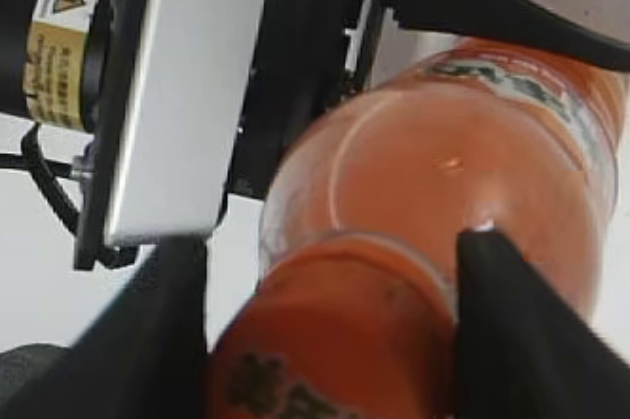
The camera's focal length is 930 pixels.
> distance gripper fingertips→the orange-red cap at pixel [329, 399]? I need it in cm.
Roughly 1.6 centimetres
